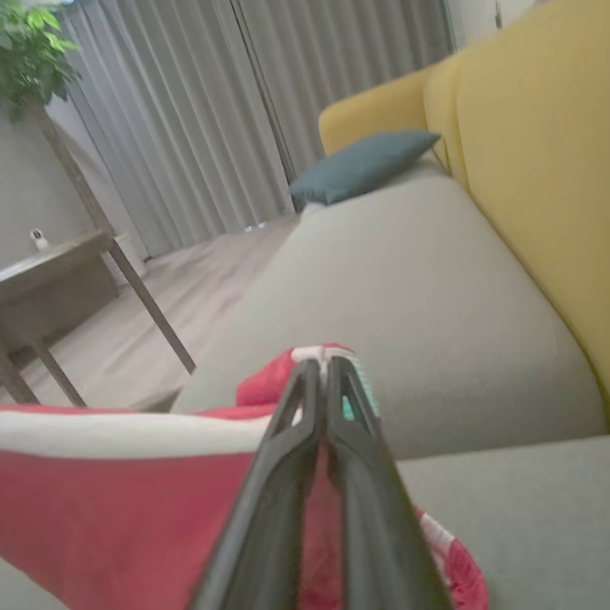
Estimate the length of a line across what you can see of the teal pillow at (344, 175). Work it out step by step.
Physical size ≈ 53.6 cm
Edge pixels: (299, 198), (429, 133)
Size in pixels = √((429 - 299)² + (198 - 133)²) = 145 px
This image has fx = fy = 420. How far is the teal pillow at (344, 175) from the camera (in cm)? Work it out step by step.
Depth = focal length · physical size / size in pixels = 420 · 53.6 / 145 = 155.3 cm
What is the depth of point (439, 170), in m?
1.514
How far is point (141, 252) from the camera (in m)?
3.939
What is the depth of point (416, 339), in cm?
51.6
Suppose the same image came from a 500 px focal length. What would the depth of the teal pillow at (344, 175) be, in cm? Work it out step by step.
Depth = focal length · physical size / size in pixels = 500 · 53.6 / 145 = 184.8 cm
